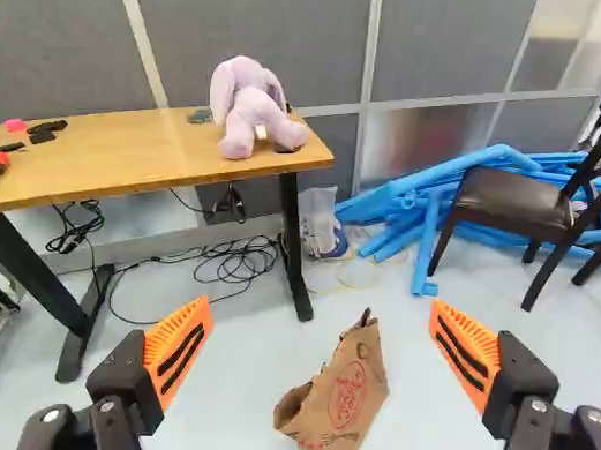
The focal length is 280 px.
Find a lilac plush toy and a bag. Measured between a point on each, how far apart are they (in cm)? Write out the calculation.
Lilac plush toy: at (245, 111), depth ≈ 70.2 cm
Bag: at (347, 402), depth ≈ 77.9 cm
Offset in the image plane ≈ 82.9 cm
Depth offset = 77.9 − 70.2 = 7.7 cm
Distance = √(offset in the image plane² + depth offset²) = √(82.9² + 7.7²) = 83.3 cm
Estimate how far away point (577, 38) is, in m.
1.432
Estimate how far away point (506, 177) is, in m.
1.249
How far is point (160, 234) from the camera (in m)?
1.397
